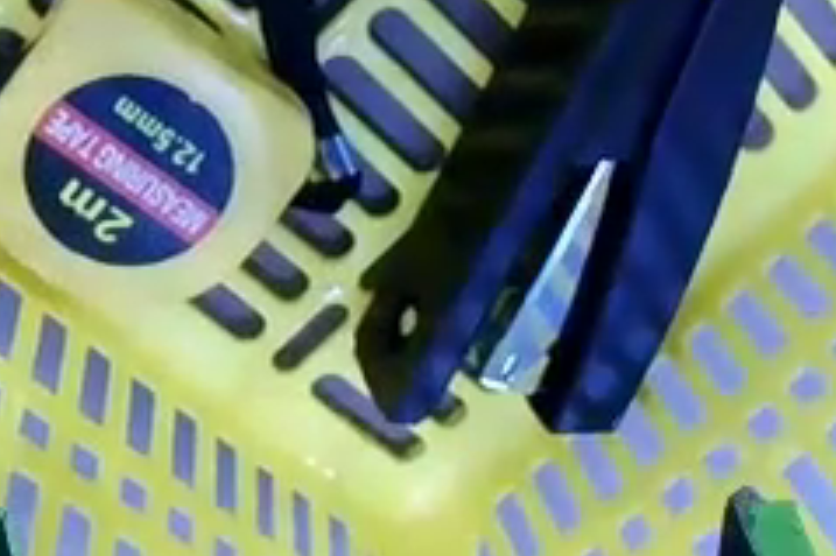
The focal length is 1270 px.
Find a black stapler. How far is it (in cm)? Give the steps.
Location: (540, 274)
Opposite edges: (468, 119), (699, 251)
Apparent size = √((699 - 468)² + (251 - 119)²) = 266 px
Actual size ≈ 5.5 cm
Depth = focal length · actual size / apparent size = 1270 · 5.5 / 266 = 26.3 cm
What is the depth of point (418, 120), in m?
0.267
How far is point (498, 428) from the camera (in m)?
0.300
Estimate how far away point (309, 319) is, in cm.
28.4
